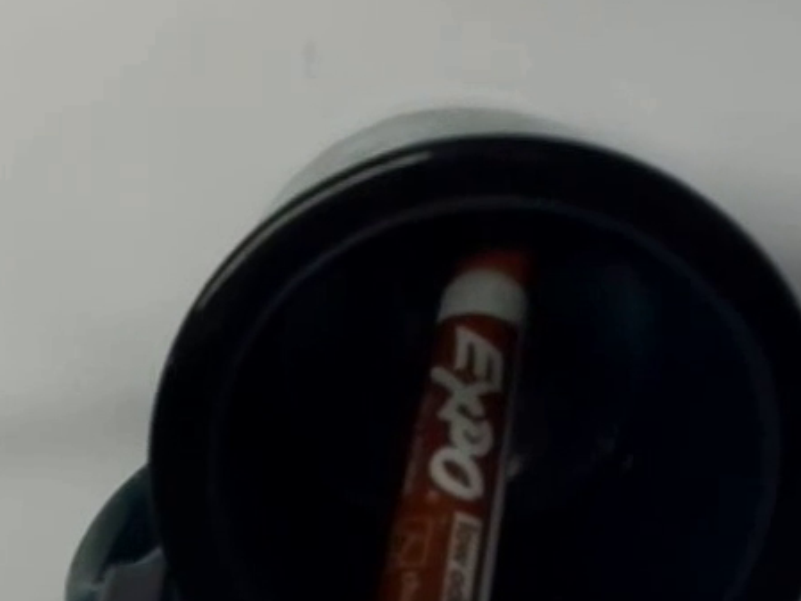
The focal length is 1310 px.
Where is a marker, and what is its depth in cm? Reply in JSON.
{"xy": [450, 516], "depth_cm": 20.7}
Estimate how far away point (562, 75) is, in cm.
26.0
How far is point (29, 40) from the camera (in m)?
0.263
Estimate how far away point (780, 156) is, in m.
0.263
